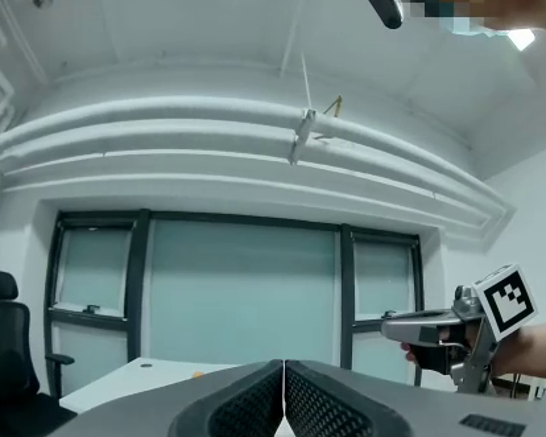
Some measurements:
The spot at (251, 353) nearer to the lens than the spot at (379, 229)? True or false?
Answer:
True.
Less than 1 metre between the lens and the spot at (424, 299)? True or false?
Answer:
False.
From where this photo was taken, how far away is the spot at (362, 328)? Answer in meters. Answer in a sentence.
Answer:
The camera sees the spot at (362, 328) at a depth of 1.43 metres.
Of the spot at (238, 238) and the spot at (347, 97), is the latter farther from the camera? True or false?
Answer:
True.
